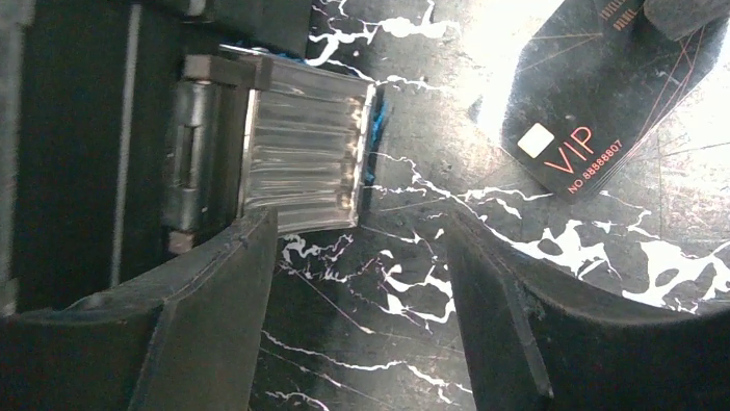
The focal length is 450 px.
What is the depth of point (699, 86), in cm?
16.6
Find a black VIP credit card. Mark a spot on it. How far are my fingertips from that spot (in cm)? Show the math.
Where the fingertips would meet: pixel (357, 219), depth ≈ 14.9 cm
Black VIP credit card: pixel (604, 75), depth ≈ 16.1 cm
Ahead = object depth - fingertip depth = 16.1 - 14.9 = 1.2 cm
Right of the fingertips ≈ 8.9 cm
Down from the fingertips ≈ -5.0 cm
Distance = √(ahead² + right² + down²) = √(1.2² + 8.9² + (-5.0)²) = 10.3 cm
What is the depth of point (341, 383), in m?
0.221
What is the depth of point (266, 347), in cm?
23.5
